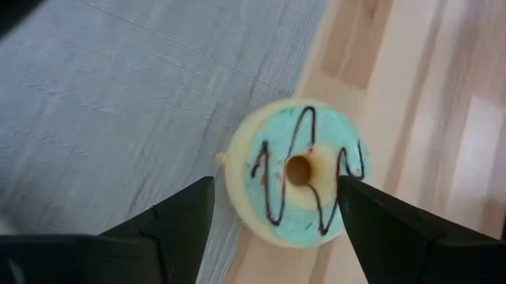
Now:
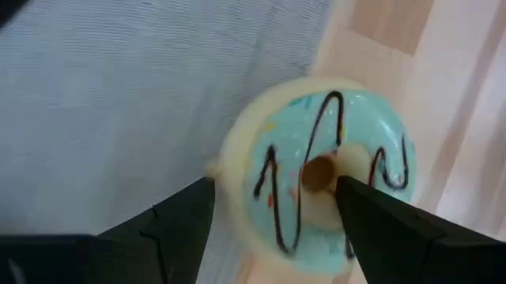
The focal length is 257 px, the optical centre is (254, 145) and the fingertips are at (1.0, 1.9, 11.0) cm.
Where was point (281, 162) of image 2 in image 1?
[272, 153]
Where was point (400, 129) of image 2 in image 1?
[356, 135]
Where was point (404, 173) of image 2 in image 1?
[361, 168]
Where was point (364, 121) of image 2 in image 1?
[330, 128]
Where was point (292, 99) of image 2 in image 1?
[280, 109]
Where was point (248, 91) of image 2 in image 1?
[248, 109]
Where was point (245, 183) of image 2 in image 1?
[245, 166]
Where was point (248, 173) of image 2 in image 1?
[248, 159]
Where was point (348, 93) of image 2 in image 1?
[319, 107]
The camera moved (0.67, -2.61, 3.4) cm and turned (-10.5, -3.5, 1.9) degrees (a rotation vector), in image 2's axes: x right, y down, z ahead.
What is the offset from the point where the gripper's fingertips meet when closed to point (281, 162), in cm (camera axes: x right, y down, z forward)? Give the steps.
Match in image 1: (272, 153)
Lens distortion: small
With the camera's turn undone = (272, 153) rotated by (10.5, 3.5, -1.9) degrees = (288, 105)
Disparity in y = 105 − 162 = -57 px
Pixels from centre = 105 − 145 = -40 px
Depth = (focal length × move down − pixels from centre × move ahead) / disparity = (257 × (-2.61) − (-40) × 3.4) / (-57) = (-670.77 − (-136)) / (-57) = -534.77 / (-57) = 9.4 cm
Right of the camera = (x − centre x) × depth / focal length = (281 − 254) × 9.4 / 257 = 1.0 cm
Down from the camera = (y − centre y) × depth / focal length = (162 − 145) × 9.4 / 257 = 0.6 cm
Offset = (right, down, depth) − fingertips = (1.0, 0.6, 9.4) − (1.0, 1.9, 11.0) = (0.0, -1.3, -1.6) cm
Between the fingers? maybe
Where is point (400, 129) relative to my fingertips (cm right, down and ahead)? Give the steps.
Match in image 1: (356, 135)
Lens distortion: small
With the camera's turn undone = (356, 135) rotated by (10.5, 3.5, -1.9) degrees = (376, 82)
Disparity in y = 82 − 129 = -47 px
Pixels from centre = 82 − 145 = -63 px
Depth = (focal length × move down − pixels from centre × move ahead) / disparity = (257 × (-2.61) − (-63) × 3.4) / (-47) = (-670.77 − (-214.2)) / (-47) = -456.57 / (-47) = 9.7 cm
Right of the camera = (x − centre x) × depth / focal length = (400 − 254) × 9.7 / 257 = 5.5 cm
Down from the camera = (y − centre y) × depth / focal length = (129 − 145) × 9.7 / 257 = -0.6 cm
Offset = (right, down, depth) − fingertips = (5.5, -0.6, 9.7) − (1.0, 1.9, 11.0) = (4.5, -2.5, -1.3) cm
Between the fingers? no
